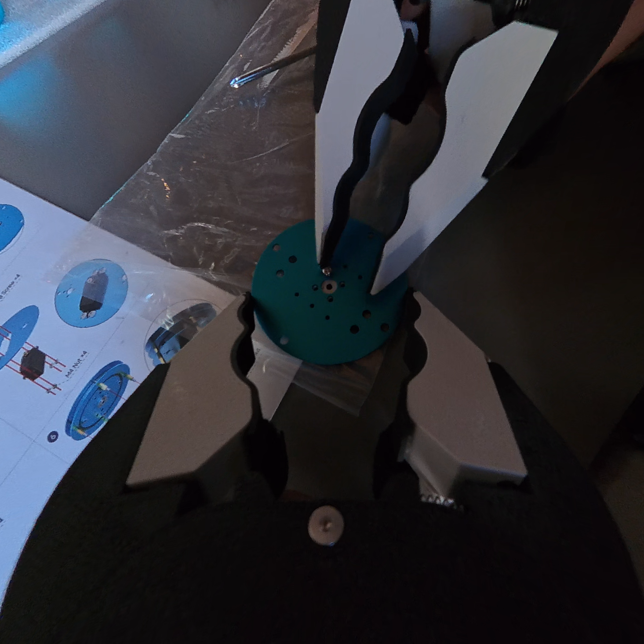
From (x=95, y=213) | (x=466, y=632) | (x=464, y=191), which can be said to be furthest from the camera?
(x=95, y=213)

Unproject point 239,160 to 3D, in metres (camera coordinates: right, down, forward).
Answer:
(-0.051, -0.100, 0.184)

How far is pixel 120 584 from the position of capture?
0.045 m

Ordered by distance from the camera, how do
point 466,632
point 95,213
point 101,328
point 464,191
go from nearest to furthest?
point 466,632
point 464,191
point 101,328
point 95,213

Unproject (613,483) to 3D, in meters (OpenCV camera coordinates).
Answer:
(0.126, 0.070, 0.123)

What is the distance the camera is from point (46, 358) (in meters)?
0.158

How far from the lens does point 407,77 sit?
0.112 m

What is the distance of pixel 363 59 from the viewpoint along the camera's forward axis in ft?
0.349

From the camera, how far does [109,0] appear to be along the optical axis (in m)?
0.233

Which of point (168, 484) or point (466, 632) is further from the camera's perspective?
point (168, 484)

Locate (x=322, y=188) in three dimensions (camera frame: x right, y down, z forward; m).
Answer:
(0.000, -0.059, 0.129)

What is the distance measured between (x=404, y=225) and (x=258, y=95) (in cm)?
15.7

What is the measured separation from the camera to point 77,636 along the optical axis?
0.040 meters

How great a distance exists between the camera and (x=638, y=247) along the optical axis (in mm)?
151

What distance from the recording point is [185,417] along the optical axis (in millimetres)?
74

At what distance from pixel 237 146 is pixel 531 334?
7.89 inches

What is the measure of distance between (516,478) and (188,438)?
71 millimetres

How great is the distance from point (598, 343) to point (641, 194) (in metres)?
0.095

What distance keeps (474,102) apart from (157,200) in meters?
0.171

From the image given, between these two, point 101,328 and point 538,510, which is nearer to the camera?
point 538,510

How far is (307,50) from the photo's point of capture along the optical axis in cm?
19.5

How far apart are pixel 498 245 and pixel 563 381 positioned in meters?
0.076
